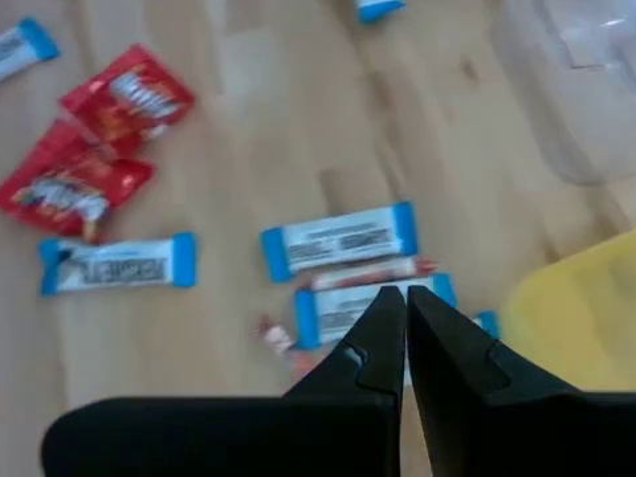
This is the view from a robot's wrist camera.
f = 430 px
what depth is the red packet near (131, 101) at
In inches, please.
11.6
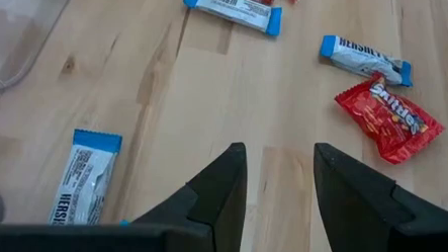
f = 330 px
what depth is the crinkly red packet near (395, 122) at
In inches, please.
11.2
